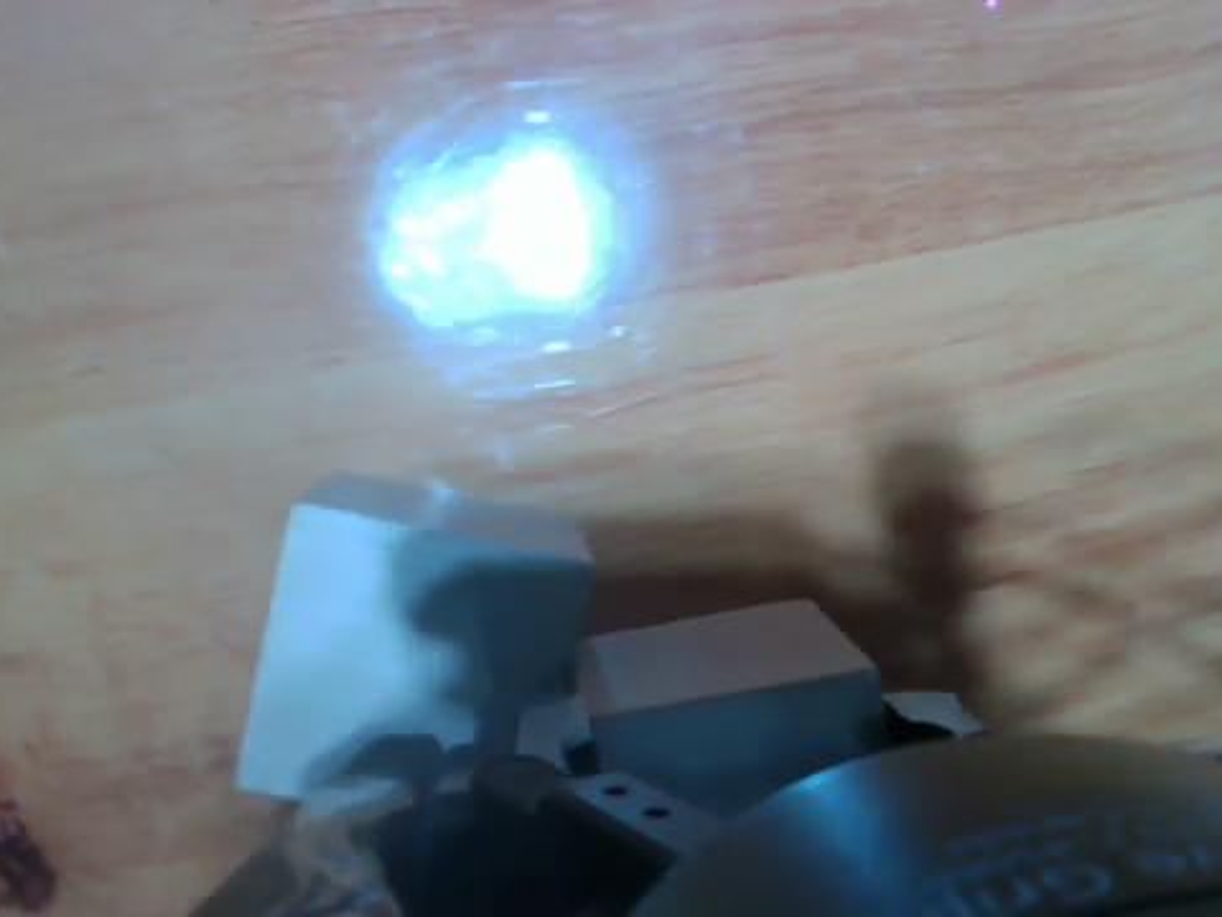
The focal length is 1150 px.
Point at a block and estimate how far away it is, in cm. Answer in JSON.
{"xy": [777, 711], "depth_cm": 17.0}
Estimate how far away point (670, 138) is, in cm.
27.8
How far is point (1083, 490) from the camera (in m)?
0.287
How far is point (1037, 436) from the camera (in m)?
0.285
